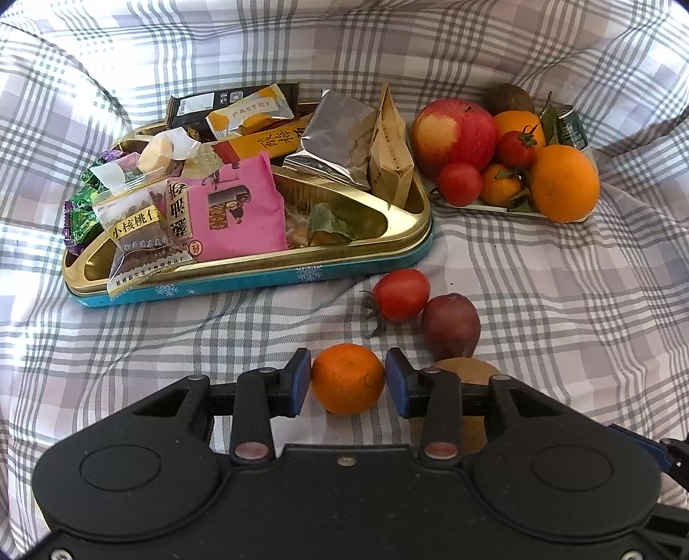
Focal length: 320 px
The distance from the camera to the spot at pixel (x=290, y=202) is 22.8 cm.
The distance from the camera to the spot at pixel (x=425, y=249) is 22.0 cm.
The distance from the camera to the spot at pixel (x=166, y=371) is 17.9 cm.
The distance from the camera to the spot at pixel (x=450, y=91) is 30.6 cm.
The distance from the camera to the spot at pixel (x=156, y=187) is 19.7 cm.
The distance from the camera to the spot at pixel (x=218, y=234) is 20.1 cm.
